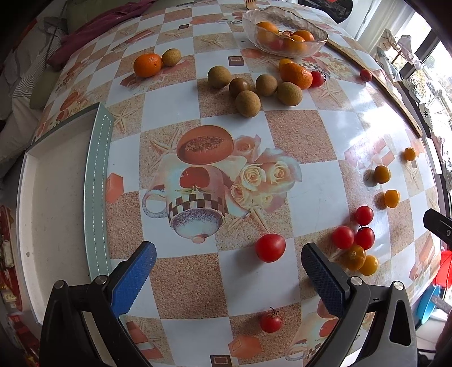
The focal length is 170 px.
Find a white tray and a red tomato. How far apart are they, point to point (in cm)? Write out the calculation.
White tray: pixel (95, 183), depth ~ 12.8 cm
Red tomato: pixel (269, 248), depth ~ 12.0 cm
Gap in the image plane ~ 16.0 cm
Depth gap = 12.8 - 12.0 = 0.8 cm
Straight-line distance = sqrt(gap in the image plane**2 + depth gap**2) = sqrt(16.0**2 + 0.8**2) = 16.0 cm
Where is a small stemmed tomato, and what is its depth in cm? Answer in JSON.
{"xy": [271, 322], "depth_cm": 10.8}
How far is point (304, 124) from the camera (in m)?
0.159
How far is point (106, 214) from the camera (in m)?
0.143
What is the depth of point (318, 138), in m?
0.155
